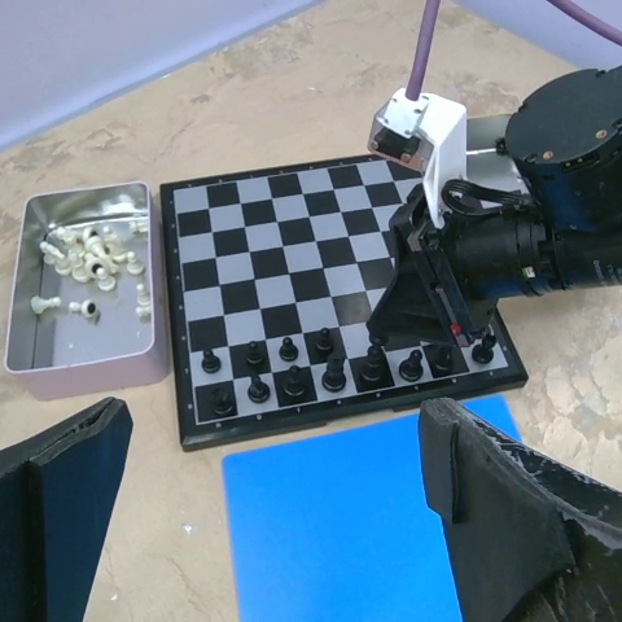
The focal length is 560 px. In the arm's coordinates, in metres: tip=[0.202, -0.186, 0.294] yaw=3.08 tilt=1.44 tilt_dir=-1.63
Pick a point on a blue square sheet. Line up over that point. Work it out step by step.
Blue square sheet: pixel (337, 544)
Spot straight below the gripper: (302, 586)
Gap right in the picture ~ 0.024 m
Gap up in the picture ~ 0.027 m
Picture right, in the arm's axes = (cos(yaw), sin(yaw)) = (cos(3.08), sin(3.08)) = (-0.998, 0.062)
Picture up, in the arm's axes = (-sin(yaw), cos(yaw)) = (-0.062, -0.998)
Move = gap right * picture right + gap up * picture up = 0.024 * (-0.998, 0.062) + 0.027 * (-0.062, -0.998) = (-0.026, -0.025) m
New position = tip + move = (0.202, -0.186) + (-0.026, -0.025) = (0.176, -0.211) m
Length of the move = sqrt((-0.026)**2 + (-0.025)**2) = 0.036 m
Lined up before moving (within 0.02 m)? 0.036 >= 0.02, so no
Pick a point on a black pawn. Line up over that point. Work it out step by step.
Black pawn: pixel (410, 368)
Spot straight below the gripper: (302, 586)
Gap right in the picture ~ 0.085 m
Gap up in the picture ~ 0.156 m
Picture right, in the arm's axes = (cos(yaw), sin(yaw)) = (cos(3.08), sin(3.08)) = (-0.998, 0.062)
Picture up, in the arm's axes = (-sin(yaw), cos(yaw)) = (-0.062, -0.998)
Move = gap right * picture right + gap up * picture up = 0.085 * (-0.998, 0.062) + 0.156 * (-0.062, -0.998) = (-0.095, -0.150) m
New position = tip + move = (0.202, -0.186) + (-0.095, -0.150) = (0.107, -0.336) m
Length of the move = sqrt((-0.095)**2 + (-0.150)**2) = 0.178 m
Lined up before moving (within 0.02 m)? 0.178 >= 0.02, so no
